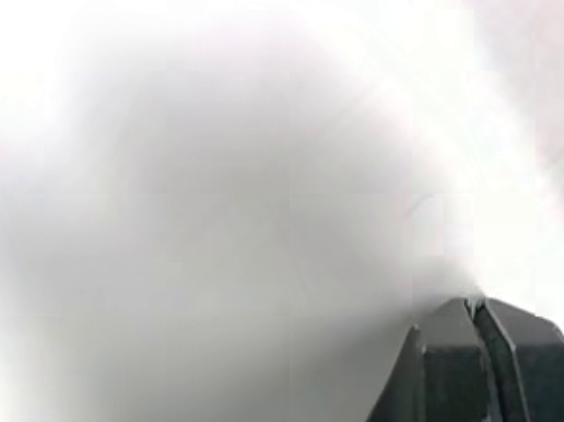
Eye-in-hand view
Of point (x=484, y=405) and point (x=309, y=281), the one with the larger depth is point (x=309, y=281).
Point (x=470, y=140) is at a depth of 109 millimeters.
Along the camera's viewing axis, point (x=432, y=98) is 111 millimeters out.
